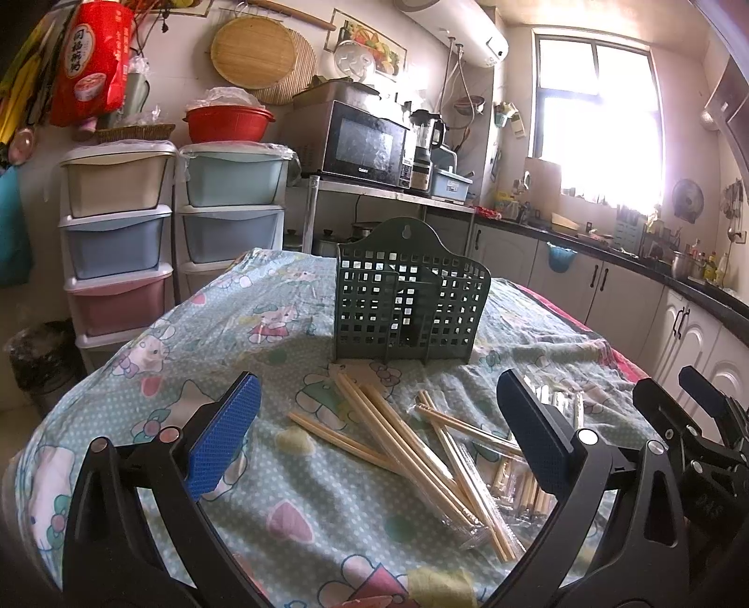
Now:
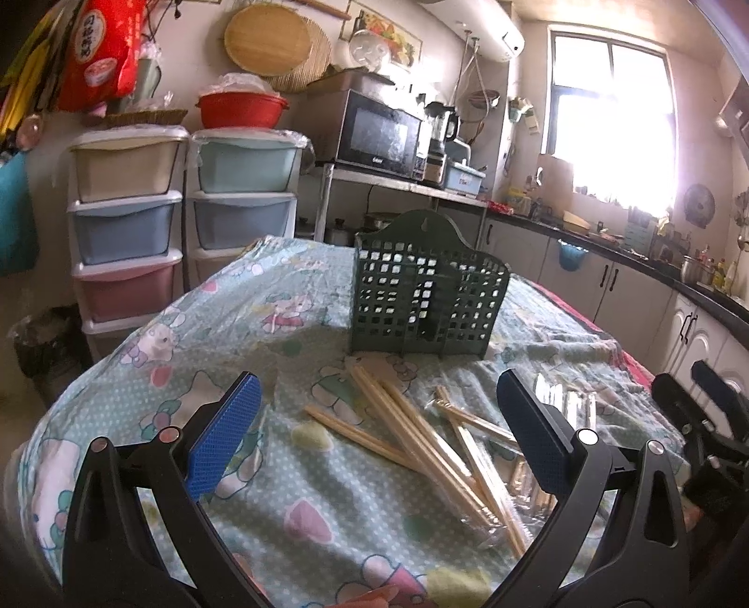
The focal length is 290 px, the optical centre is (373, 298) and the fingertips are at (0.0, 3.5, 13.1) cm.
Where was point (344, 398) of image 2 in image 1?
[327, 404]
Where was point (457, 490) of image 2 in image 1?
[438, 492]
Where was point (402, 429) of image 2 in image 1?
[383, 433]
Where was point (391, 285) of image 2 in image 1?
[372, 293]
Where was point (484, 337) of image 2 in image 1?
[467, 342]
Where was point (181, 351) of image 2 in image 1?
[171, 362]
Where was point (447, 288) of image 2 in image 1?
[429, 294]
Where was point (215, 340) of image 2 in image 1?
[203, 351]
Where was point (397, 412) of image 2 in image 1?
[379, 417]
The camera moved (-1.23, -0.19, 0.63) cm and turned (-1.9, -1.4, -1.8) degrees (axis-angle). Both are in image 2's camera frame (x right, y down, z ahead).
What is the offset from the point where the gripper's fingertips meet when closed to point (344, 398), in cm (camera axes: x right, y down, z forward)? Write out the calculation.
Same point in image 1: (327, 404)
Lens distortion: too large to triangulate
Estimated depth ≈ 24.1 cm
Right of the camera ≈ -2.5 cm
Down from the camera ≈ 8.7 cm
Offset = (right, down, depth) - fingertips = (-2.5, 8.7, 24.1) - (0.0, 3.5, 13.1) = (-2.5, 5.2, 11.0) cm
Between the fingers? no
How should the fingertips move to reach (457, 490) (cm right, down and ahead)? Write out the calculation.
Same point in image 1: (438, 492)
Lens distortion: too large to triangulate
Estimated depth ≈ 14.9 cm
Right of the camera ≈ 5.4 cm
Down from the camera ≈ 12.3 cm
Offset = (right, down, depth) - fingertips = (5.4, 12.3, 14.9) - (0.0, 3.5, 13.1) = (5.4, 8.8, 1.8) cm
Between the fingers? no
